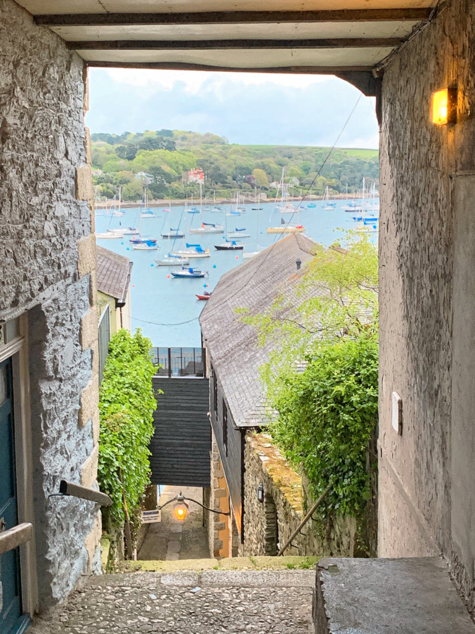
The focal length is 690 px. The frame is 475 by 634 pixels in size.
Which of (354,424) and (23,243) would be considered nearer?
(23,243)

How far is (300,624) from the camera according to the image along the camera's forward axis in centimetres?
403

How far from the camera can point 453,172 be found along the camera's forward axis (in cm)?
326

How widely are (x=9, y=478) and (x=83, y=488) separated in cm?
67

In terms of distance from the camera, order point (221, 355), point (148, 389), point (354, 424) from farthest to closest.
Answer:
point (221, 355) > point (148, 389) > point (354, 424)

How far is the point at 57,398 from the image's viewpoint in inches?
165

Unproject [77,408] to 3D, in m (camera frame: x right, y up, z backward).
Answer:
(-1.07, -0.61, -4.57)

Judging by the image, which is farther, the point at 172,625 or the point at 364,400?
the point at 364,400

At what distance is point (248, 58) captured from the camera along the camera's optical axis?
471cm

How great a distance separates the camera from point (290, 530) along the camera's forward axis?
27.4 ft

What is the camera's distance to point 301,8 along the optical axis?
141 inches

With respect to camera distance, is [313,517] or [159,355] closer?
[313,517]

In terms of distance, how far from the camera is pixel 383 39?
4.18 m

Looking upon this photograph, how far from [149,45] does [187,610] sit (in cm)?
351

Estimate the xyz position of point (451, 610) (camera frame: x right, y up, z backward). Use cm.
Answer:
(96, -132, -309)

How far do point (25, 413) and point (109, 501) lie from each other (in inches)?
48.3

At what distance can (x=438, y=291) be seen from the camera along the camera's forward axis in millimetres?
3551

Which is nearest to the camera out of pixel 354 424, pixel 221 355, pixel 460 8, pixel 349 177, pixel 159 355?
pixel 460 8

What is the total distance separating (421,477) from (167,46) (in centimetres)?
303

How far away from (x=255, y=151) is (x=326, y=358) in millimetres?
36717

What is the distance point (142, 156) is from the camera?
40.8m

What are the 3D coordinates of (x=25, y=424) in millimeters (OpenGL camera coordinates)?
(-1199, -608, -3881)

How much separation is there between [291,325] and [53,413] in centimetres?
676
